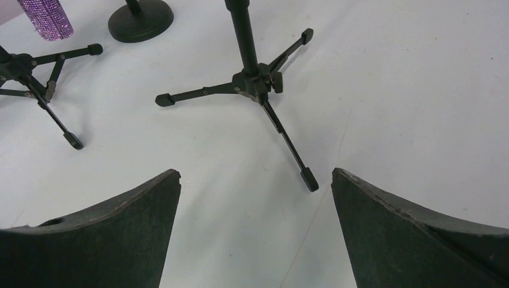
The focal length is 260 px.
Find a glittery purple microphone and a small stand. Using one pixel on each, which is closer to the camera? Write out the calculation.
Glittery purple microphone: pixel (51, 13), depth ≈ 29.8 cm
Small stand: pixel (142, 19), depth ≈ 42.2 cm
Comparison: 29.8 < 42.2
Closer to the camera: glittery purple microphone
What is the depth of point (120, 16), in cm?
43.4
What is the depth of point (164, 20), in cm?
42.5
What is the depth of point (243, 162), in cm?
27.2
